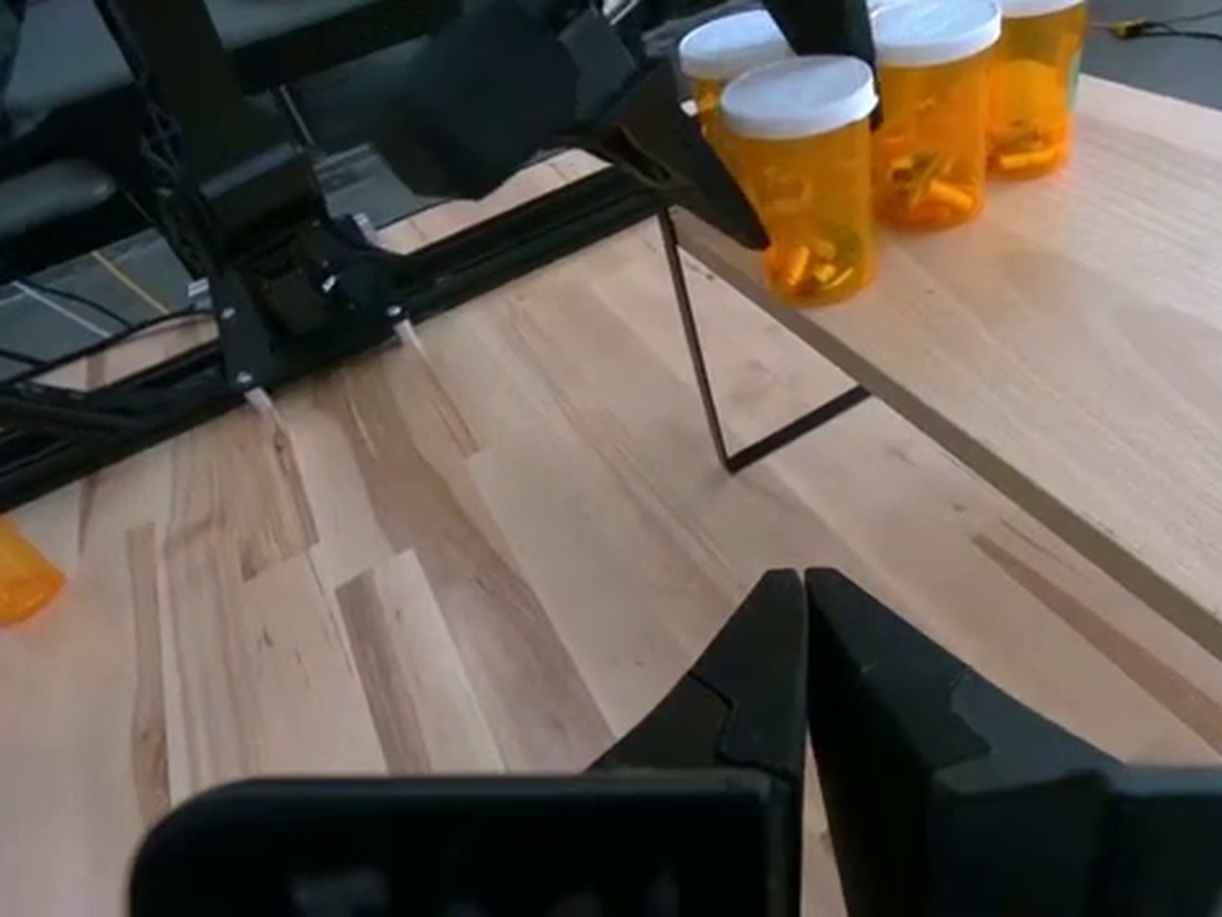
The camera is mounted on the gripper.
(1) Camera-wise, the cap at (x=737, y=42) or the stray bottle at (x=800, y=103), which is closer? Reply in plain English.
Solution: That would be the stray bottle.
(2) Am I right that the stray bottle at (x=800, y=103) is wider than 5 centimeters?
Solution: no
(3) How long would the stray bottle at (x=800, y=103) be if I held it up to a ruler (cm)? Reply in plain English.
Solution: It measures roughly 7.3 centimeters.
